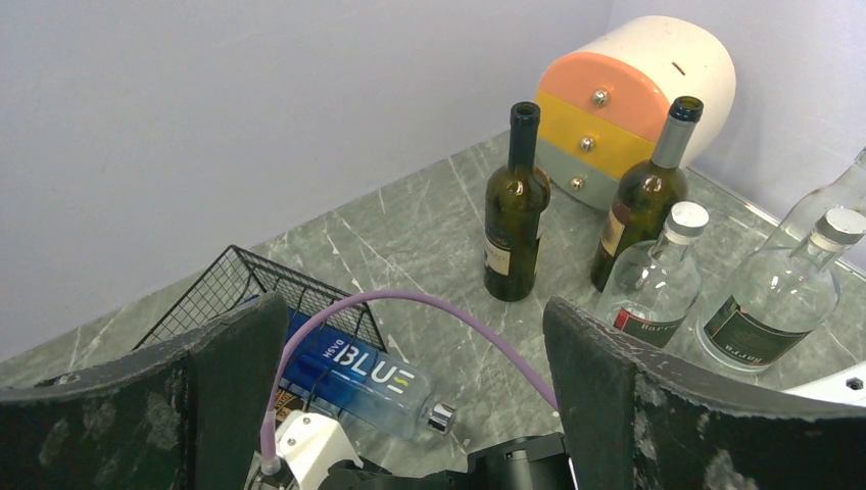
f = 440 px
Seen by the camera, which item is not farther left, the dark bottle @ (654, 188) or the blue-labelled bottle @ (380, 388)?

The dark bottle.

If the image were cropped to keep only x >= width / 2, would the dark bottle @ (654, 188) be cut out?

No.

